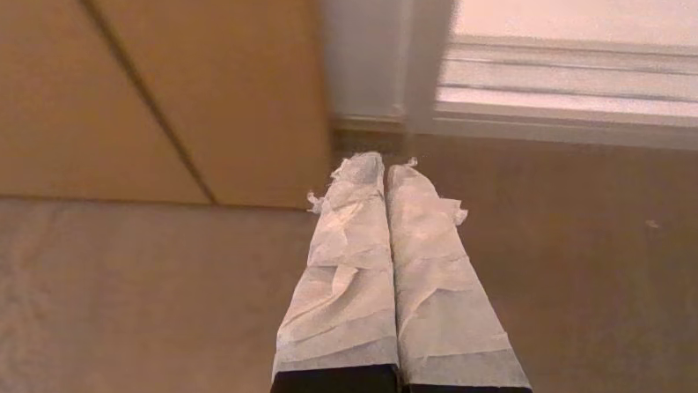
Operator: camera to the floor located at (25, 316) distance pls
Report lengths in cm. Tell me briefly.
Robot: From the lens, the floor located at (25, 316) is about 69.5 cm away.
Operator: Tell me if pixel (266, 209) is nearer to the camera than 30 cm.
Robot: No.
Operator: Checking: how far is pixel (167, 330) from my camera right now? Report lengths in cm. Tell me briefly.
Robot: Pixel (167, 330) lies at roughly 68.6 cm from the camera.
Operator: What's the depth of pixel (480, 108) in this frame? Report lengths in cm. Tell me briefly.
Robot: Pixel (480, 108) is at a depth of 73.7 cm.
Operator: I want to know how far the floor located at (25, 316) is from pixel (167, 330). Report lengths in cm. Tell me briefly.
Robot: The real-world distance between the floor located at (25, 316) and pixel (167, 330) is approximately 18.4 cm.
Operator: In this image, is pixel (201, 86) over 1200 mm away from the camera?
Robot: No.
